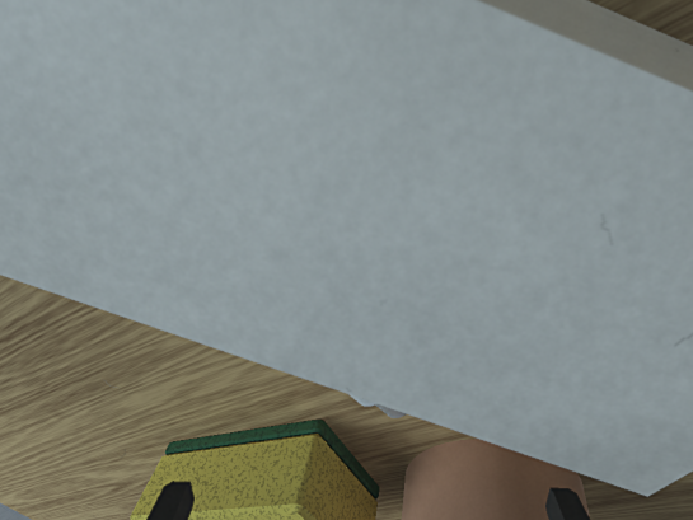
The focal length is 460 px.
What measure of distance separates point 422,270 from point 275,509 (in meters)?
0.142

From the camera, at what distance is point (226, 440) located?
20.0 centimetres

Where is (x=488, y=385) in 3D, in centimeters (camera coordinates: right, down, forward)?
(2.0, 1.8, 6.5)

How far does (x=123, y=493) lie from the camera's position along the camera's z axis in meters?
0.269

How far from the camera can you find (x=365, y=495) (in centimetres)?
19.6

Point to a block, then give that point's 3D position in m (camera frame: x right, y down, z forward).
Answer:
(385, 187), at (0.004, -0.008, 0.048)

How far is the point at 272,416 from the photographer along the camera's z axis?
0.624ft

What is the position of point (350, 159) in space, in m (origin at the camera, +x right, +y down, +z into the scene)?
(0.000, -0.010, 0.047)

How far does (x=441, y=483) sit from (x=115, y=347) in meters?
0.134

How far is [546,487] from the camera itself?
159 millimetres

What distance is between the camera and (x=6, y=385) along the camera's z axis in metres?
0.215

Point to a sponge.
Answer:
[270, 496]

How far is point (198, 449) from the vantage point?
0.207 m

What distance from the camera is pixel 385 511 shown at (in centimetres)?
22.5
